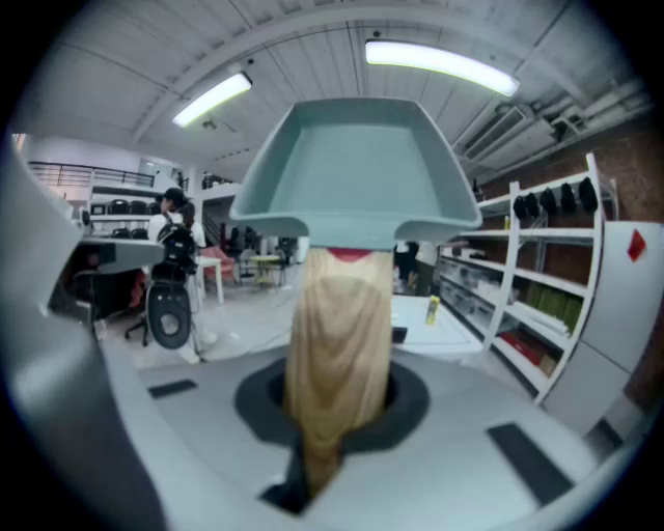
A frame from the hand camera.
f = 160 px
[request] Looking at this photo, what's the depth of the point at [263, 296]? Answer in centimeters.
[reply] 293.0
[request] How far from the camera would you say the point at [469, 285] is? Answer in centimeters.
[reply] 196.3
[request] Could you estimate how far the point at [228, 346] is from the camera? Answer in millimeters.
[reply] 1438
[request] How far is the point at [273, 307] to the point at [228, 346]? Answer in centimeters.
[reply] 109.9
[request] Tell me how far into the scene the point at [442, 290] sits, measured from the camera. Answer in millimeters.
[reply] 2846
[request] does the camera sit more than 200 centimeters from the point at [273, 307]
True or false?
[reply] True.
